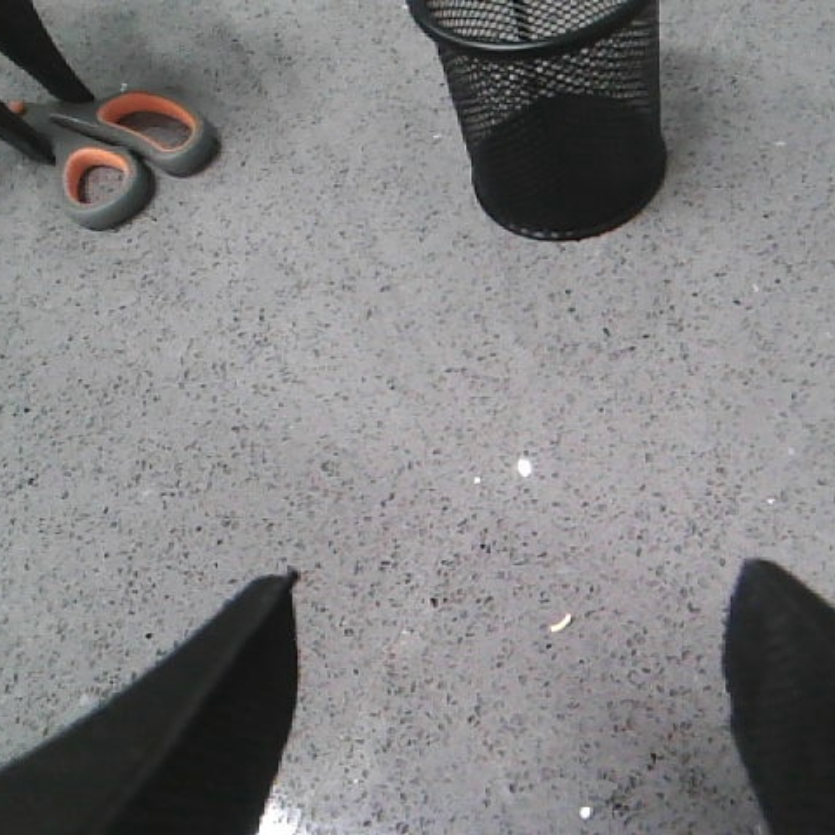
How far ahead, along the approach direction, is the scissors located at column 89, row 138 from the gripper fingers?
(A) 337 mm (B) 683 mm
A

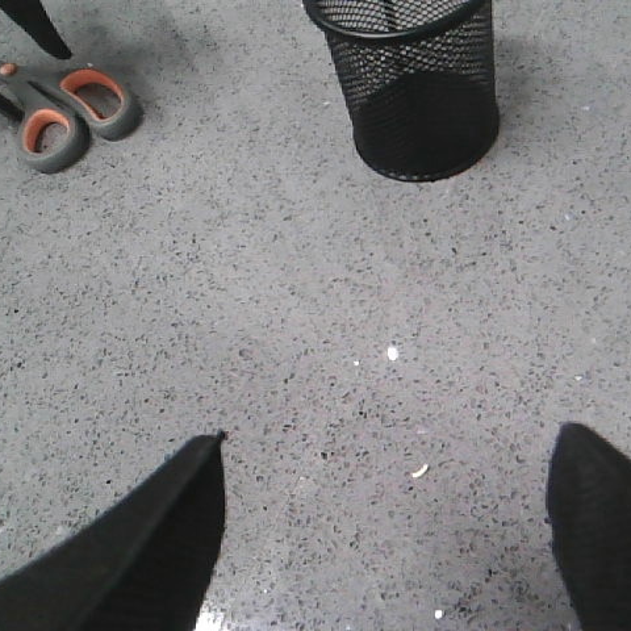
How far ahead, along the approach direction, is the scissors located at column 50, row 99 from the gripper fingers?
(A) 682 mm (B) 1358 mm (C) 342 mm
C

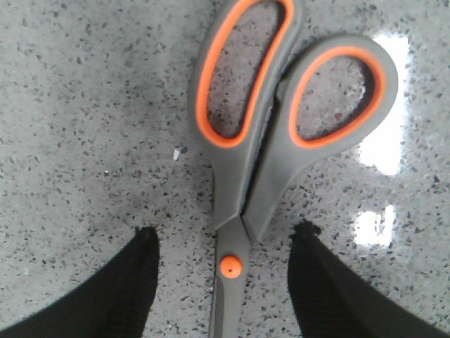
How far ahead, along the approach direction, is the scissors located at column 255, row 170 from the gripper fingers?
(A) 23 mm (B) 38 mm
B

